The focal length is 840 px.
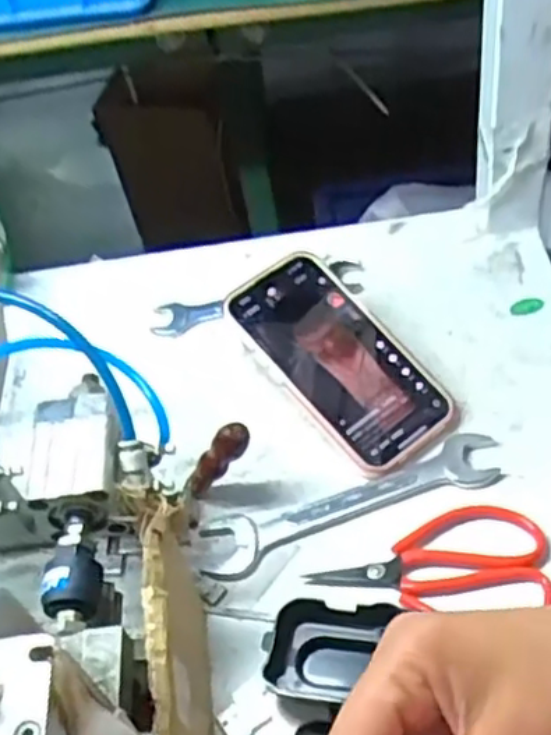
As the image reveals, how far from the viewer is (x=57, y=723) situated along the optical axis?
24.7cm

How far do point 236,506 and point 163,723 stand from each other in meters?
0.187

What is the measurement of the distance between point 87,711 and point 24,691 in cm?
3.0

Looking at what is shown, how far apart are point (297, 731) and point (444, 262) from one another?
351 mm

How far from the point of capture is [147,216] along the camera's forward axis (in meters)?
1.774

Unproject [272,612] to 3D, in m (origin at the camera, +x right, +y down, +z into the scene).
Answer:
(-0.002, 0.133, 0.447)

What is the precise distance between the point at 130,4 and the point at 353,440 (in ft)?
1.060

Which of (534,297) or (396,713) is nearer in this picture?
(396,713)

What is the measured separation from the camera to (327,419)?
501 millimetres

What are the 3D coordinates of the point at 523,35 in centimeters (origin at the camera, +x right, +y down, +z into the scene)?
(14.7, -19.5, 51.0)

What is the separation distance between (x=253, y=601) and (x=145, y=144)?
127.3 centimetres

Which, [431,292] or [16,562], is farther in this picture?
[431,292]

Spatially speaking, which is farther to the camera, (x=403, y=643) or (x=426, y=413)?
(x=426, y=413)

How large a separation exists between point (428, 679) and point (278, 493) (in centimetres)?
26.6

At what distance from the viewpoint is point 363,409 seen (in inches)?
19.97

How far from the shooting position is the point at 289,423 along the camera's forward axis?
1.667ft

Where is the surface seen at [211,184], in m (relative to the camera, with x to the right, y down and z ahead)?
(-0.116, -0.337, 1.637)

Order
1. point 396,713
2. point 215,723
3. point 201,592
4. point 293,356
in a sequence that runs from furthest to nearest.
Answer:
point 293,356 → point 201,592 → point 215,723 → point 396,713

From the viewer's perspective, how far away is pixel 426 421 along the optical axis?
504 mm

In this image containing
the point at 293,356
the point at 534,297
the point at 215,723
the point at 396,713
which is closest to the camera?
the point at 396,713

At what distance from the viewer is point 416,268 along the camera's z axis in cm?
61.5

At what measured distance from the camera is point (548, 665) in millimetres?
226

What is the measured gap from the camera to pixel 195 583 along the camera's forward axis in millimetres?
462
